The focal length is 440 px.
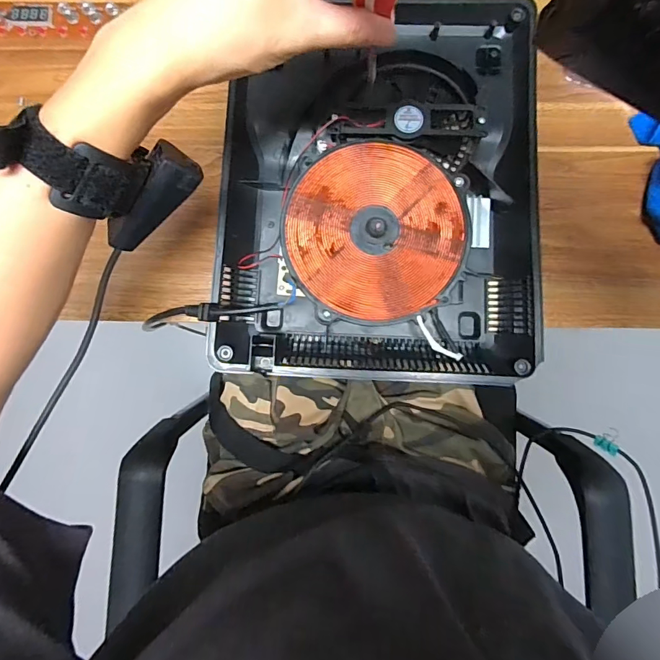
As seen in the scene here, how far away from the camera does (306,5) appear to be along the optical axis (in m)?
0.202

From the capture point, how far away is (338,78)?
0.389 m

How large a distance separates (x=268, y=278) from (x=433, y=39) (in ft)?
0.905

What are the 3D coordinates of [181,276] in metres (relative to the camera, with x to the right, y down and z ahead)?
(-0.147, -0.055, 0.430)

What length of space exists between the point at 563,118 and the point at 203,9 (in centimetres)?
37.4

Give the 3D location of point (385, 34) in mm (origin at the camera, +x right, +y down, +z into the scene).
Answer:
(31, -165, 227)

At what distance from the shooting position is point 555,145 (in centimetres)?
41.5

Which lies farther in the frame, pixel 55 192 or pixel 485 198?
pixel 485 198

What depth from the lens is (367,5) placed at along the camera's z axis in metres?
0.215

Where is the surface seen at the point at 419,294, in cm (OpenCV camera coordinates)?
(7.5, -3.2, 36.9)

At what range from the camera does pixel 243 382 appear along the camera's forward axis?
50.8 cm

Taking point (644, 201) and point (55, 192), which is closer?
point (55, 192)

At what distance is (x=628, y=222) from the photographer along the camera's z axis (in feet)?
1.363

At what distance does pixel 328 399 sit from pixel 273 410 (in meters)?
0.063

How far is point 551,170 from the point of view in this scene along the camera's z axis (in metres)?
0.416

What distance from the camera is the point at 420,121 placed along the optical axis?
1.217 feet

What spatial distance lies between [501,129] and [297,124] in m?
0.191

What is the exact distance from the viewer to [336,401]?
516 millimetres

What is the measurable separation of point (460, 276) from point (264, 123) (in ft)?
0.749

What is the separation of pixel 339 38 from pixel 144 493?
1.610 feet

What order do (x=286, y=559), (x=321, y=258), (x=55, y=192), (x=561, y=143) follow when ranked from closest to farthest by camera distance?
(x=55, y=192) < (x=286, y=559) < (x=321, y=258) < (x=561, y=143)

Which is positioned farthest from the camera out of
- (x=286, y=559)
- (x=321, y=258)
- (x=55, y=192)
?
(x=321, y=258)

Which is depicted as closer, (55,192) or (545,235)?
(55,192)
